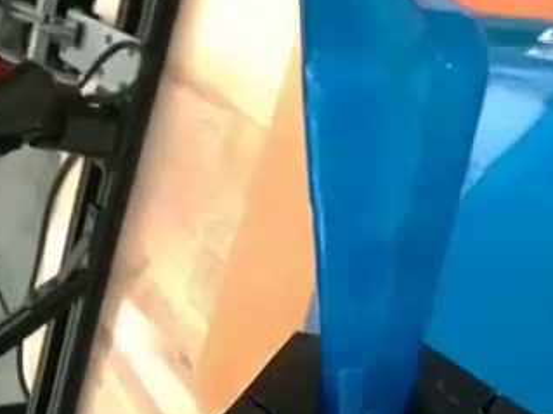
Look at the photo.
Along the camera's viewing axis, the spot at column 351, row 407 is 3.0 in out.
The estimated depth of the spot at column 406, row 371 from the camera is 2.9 in.
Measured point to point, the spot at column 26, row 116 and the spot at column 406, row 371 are 16.9 in apart.
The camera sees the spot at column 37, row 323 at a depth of 20.0 in.
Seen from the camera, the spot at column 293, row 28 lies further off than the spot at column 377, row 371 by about 11.0 in.
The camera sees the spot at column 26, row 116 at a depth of 17.3 in.
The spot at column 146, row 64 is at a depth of 18.7 in.
